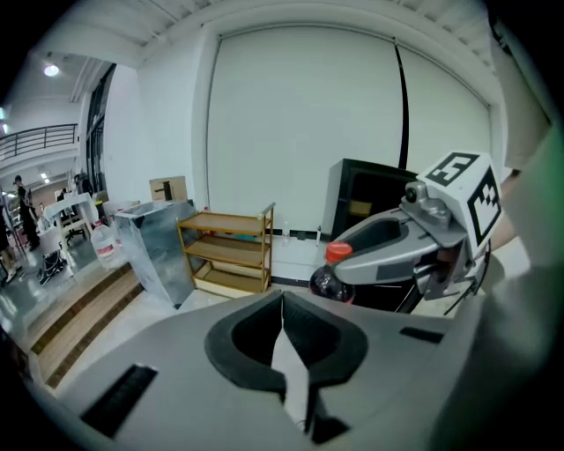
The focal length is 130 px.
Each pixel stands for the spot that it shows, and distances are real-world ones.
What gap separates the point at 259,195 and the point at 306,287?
0.973 meters

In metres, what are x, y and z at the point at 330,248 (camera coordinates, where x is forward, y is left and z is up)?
(0.143, -0.056, -0.027)

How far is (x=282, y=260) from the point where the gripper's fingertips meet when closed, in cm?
106.5

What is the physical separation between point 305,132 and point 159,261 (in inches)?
55.37

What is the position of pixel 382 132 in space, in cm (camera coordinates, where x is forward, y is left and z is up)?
(80.4, -83.5, 76.0)

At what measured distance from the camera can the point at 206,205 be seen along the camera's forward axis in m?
1.144

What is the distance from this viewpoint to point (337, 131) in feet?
2.851

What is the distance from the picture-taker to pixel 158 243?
0.692 meters

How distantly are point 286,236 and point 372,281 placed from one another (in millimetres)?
1032

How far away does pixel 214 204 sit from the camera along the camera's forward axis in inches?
47.58

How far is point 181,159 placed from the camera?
2.955ft

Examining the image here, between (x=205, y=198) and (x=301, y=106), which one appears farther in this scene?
(x=205, y=198)

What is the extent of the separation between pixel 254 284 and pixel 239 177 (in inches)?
38.37

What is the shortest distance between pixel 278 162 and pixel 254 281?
1.087 m

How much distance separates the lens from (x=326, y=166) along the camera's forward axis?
977 millimetres

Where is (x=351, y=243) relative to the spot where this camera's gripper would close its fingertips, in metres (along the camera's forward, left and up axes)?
(0.052, -0.084, 0.029)

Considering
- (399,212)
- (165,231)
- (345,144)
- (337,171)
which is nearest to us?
(399,212)

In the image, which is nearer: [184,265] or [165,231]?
[165,231]

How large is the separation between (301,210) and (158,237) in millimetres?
1093

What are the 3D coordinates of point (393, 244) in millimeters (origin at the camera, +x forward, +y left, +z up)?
(104, -107, -18)

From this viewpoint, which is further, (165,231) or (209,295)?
(209,295)

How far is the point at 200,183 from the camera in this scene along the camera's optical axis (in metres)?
1.030

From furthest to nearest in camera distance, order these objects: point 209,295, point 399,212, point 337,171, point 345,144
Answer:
1. point 209,295
2. point 345,144
3. point 337,171
4. point 399,212

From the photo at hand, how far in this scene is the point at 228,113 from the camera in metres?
0.896

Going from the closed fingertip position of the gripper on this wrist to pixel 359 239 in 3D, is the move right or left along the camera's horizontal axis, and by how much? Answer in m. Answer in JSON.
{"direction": "right", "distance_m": 0.096}

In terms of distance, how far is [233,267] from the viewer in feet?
4.073

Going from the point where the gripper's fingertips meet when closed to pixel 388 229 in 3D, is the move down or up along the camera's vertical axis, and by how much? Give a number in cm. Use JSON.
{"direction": "up", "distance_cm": 4.8}
